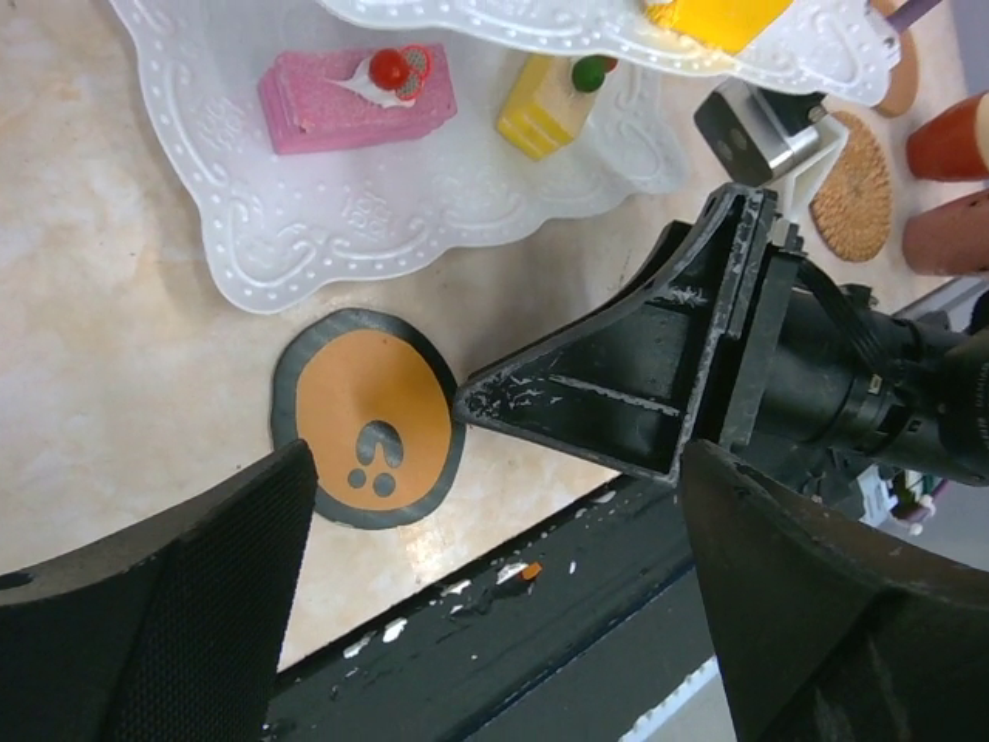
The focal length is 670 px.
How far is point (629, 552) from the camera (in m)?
0.347
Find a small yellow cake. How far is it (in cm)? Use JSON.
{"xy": [547, 108], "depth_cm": 28.5}
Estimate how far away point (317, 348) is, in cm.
26.1
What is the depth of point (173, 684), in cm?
8.3
